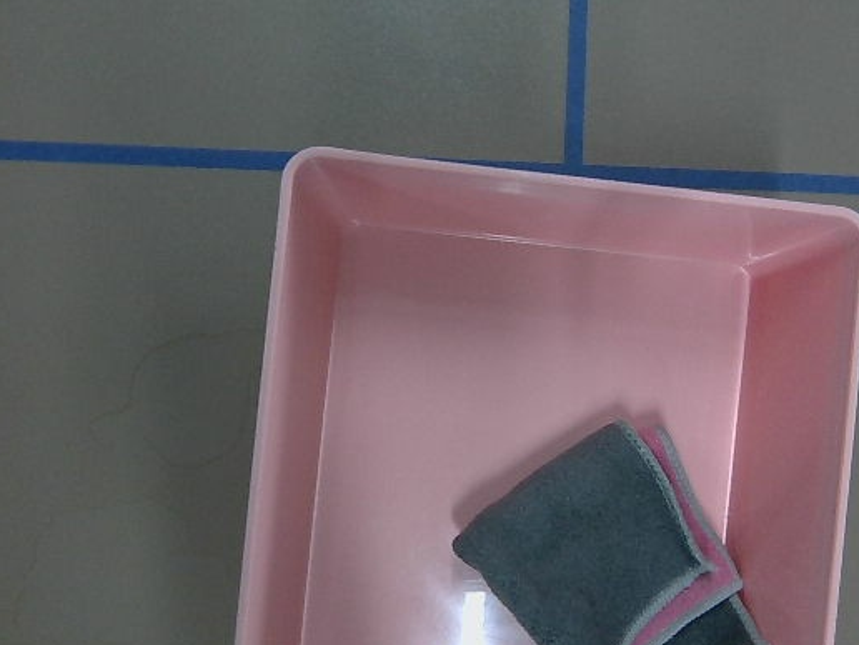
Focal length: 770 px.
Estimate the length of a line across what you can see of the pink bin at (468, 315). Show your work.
Physical size: about 24.7 cm
Edge pixels: (255, 458), (843, 516)
Apparent size = sqrt((843 - 255)^2 + (516 - 458)^2) = 591 px
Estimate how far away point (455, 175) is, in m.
0.319
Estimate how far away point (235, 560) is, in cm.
41.0
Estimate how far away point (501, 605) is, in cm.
41.6
